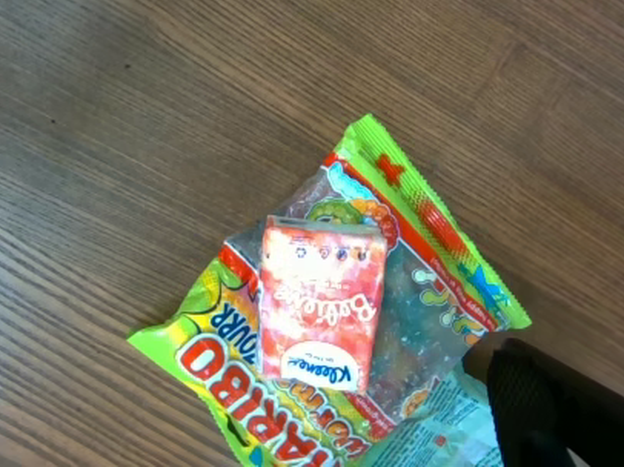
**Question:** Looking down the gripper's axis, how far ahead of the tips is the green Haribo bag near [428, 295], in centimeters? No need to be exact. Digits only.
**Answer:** 12

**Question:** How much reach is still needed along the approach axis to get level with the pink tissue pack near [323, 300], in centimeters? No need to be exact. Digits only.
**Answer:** 10

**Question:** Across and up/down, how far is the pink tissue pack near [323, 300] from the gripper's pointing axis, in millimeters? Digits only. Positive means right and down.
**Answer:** (+34, +62)

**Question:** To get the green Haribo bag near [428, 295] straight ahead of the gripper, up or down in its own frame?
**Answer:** down

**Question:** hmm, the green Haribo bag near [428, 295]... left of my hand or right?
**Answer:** right

